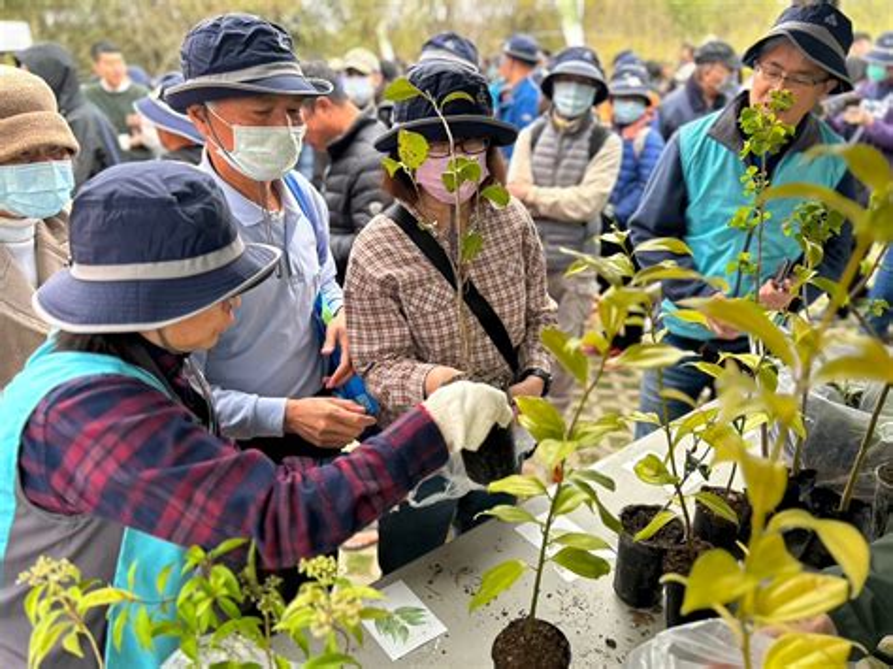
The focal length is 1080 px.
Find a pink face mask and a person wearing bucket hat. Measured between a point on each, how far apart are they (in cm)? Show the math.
Pink face mask: pixel (436, 179), depth: about 191.6 cm
Person wearing bucket hat: pixel (428, 300), depth: about 191.1 cm
Offset across the image: about 21.4 cm
Depth offset = 191.6 - 191.1 = 0.5 cm
Straight-line distance = sqrt(offset across the image^2 + depth offset^2) = sqrt(21.4^2 + 0.5^2) = 21.4 cm
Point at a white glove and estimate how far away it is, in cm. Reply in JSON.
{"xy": [468, 413], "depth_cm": 144.0}
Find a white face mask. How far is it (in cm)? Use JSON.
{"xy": [262, 149], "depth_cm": 193.6}
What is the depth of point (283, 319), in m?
1.947
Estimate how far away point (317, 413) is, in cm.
186.3
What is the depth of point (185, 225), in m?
1.402
